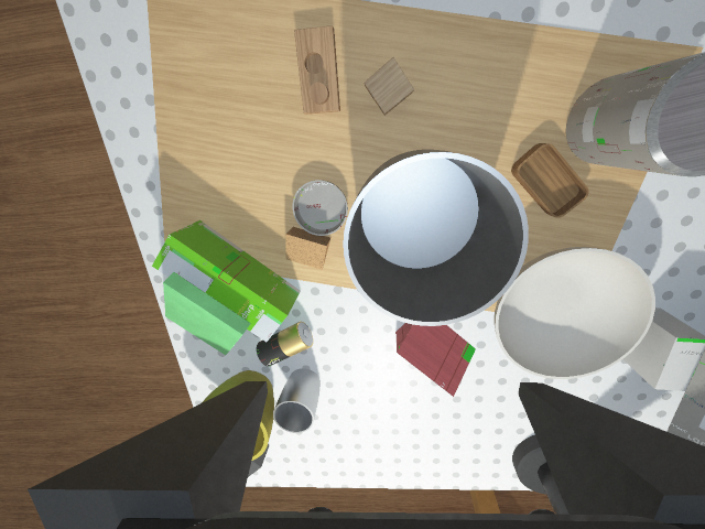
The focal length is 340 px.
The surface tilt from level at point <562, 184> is 0°.
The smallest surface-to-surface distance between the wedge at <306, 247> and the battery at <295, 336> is 0.070 m.
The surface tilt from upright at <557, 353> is 40°.
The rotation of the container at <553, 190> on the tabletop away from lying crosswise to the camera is 44°.
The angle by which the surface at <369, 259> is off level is 88°.
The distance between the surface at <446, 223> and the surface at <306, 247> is 0.147 m.
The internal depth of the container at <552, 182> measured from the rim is 0.013 m.
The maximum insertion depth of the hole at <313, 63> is 0.008 m.
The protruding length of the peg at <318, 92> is 0.010 m.
